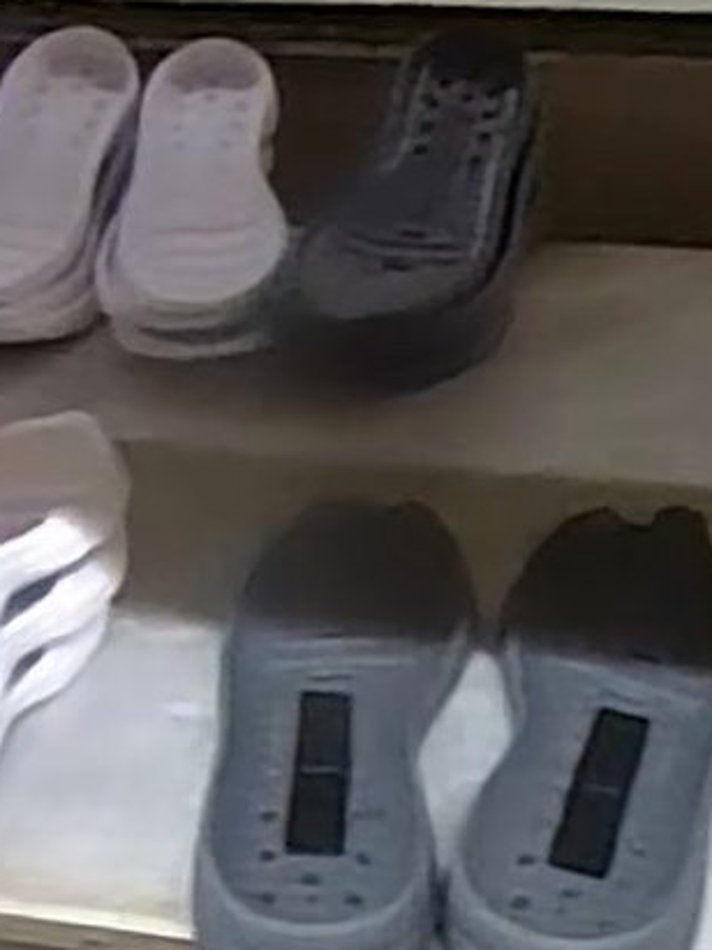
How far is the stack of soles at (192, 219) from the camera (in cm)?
105.5
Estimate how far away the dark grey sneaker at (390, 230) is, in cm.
101.6
